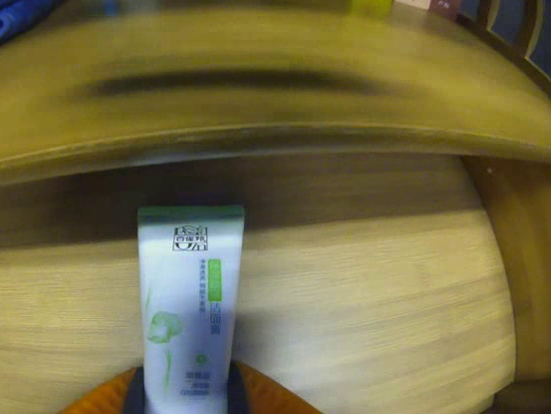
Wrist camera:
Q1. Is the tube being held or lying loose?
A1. The tube is being held by the gripper.

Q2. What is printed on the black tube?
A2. The tube isn't black; it's pale.

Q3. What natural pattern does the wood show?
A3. Grain

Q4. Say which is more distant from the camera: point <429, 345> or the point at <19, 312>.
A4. point <429, 345>

